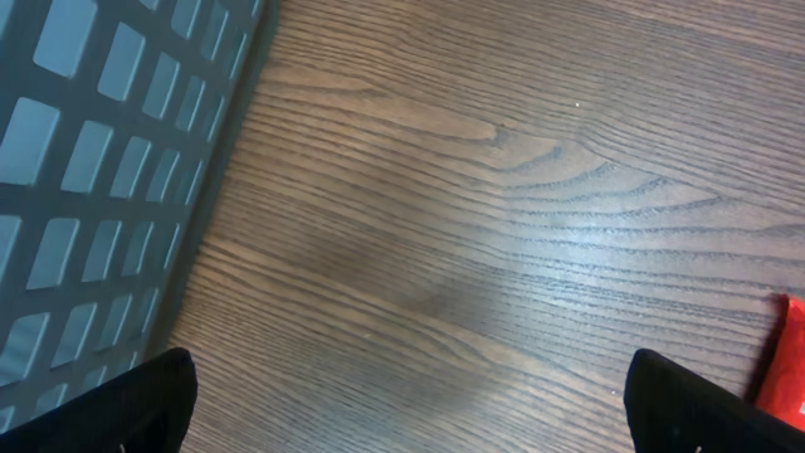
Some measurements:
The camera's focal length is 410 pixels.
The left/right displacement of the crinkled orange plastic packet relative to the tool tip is nineteen centimetres to the right.
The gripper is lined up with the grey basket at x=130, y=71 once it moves ten centimetres to the left and six centimetres up.
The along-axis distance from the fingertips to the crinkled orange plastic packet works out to eight centimetres.
